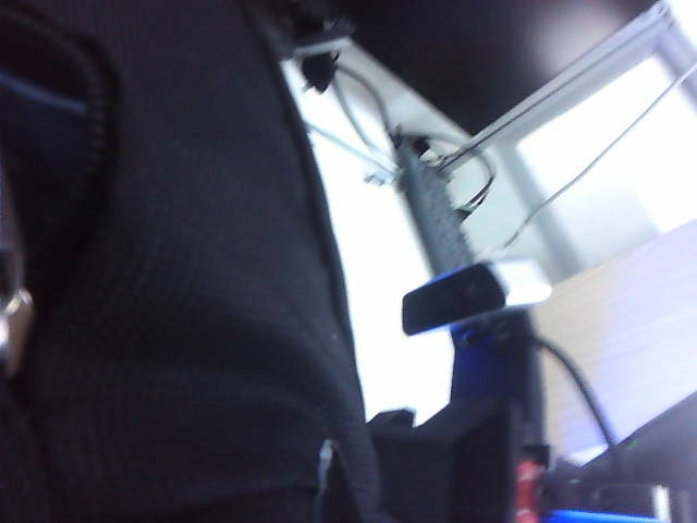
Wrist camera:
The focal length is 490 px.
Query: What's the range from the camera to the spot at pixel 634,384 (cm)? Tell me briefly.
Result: The depth of the spot at pixel 634,384 is 57.9 cm.
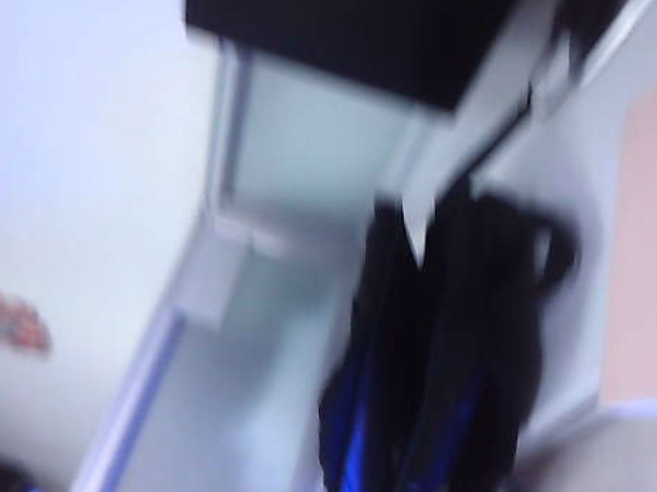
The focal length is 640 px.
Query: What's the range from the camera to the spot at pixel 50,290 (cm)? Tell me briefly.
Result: The depth of the spot at pixel 50,290 is 158.8 cm.
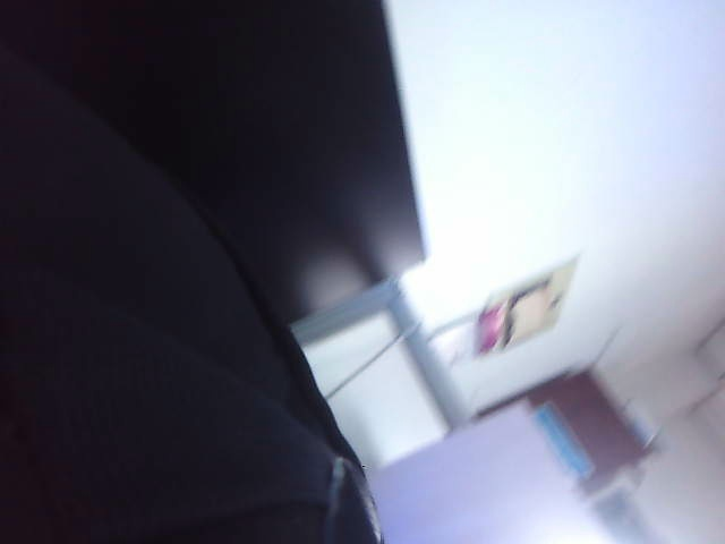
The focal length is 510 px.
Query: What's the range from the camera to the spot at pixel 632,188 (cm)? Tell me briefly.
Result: The depth of the spot at pixel 632,188 is 107.2 cm.
